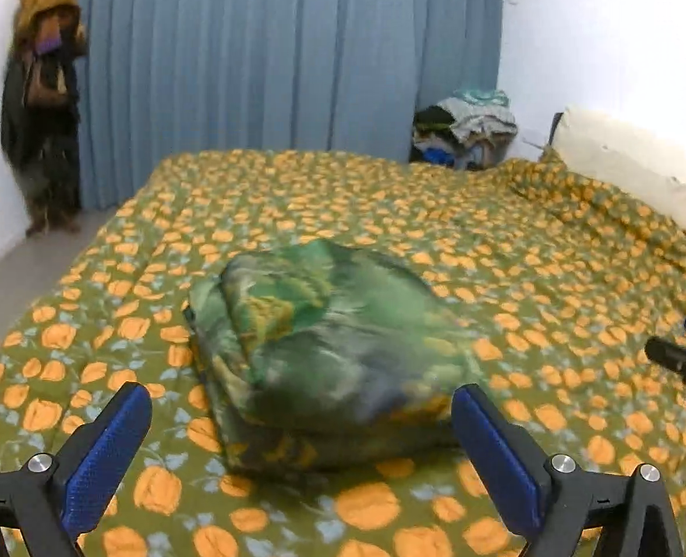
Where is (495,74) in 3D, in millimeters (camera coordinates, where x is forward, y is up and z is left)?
(2309, 1581, -1243)

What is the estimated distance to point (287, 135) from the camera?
7.102 feet

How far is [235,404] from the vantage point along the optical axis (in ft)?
0.84

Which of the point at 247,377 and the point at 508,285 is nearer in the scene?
the point at 247,377

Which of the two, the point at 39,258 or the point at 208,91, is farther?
the point at 208,91

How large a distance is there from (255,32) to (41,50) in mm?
1273

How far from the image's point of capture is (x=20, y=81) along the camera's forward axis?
3.620ft

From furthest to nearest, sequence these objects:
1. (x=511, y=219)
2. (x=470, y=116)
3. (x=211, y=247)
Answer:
1. (x=470, y=116)
2. (x=511, y=219)
3. (x=211, y=247)

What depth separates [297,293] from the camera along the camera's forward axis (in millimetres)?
308

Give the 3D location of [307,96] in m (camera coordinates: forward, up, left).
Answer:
(2.092, 1.165, 0.202)

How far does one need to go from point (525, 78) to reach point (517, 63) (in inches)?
6.87

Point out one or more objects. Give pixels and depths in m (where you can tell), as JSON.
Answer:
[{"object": "cream headboard cushion", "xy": [664, 172]}, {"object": "folded garment", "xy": [332, 352], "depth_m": 0.255}, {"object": "bed", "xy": [565, 259], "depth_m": 0.873}]

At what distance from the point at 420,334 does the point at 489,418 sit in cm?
21.5

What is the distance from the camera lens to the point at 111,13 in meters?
1.45

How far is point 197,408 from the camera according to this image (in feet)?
1.07

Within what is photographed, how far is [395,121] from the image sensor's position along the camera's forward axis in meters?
2.23

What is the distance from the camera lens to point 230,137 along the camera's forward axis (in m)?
2.08

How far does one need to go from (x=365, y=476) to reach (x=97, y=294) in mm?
457
